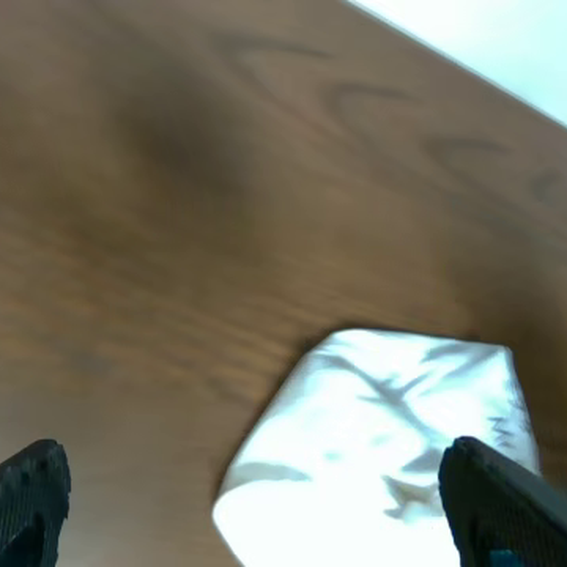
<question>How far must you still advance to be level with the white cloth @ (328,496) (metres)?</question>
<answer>0.135 metres ahead.</answer>
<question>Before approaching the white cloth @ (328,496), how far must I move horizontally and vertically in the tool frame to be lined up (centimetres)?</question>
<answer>Move the gripper 4.1 centimetres right and 16.2 centimetres down.</answer>
